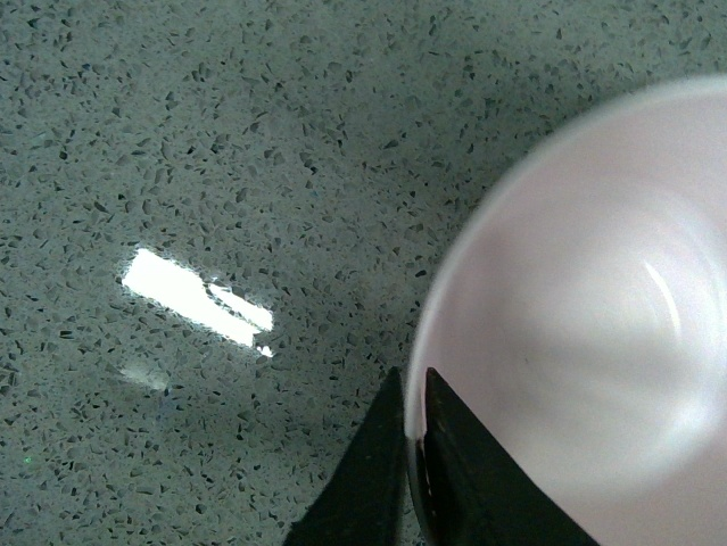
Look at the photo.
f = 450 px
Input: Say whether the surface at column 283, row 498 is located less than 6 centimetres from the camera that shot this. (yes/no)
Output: No
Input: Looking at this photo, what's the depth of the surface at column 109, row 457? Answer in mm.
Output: 119 millimetres
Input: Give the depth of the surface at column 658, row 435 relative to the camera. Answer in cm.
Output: 12.9 centimetres
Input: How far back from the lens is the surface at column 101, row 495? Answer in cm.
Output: 12.0 centimetres
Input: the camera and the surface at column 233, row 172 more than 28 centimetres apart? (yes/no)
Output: No
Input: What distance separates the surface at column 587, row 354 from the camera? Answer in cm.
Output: 12.7 centimetres
